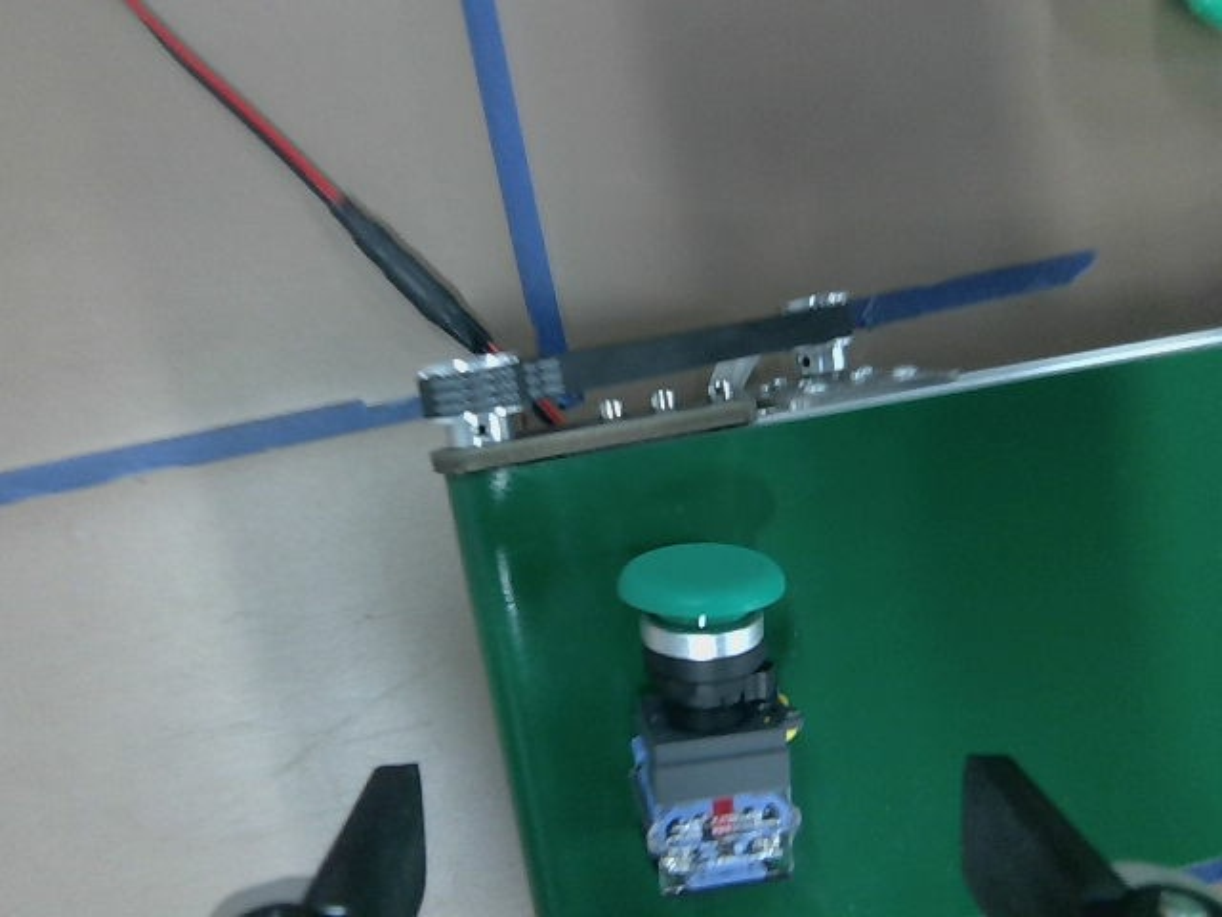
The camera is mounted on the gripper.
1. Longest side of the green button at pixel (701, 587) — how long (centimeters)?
About 4.0 cm
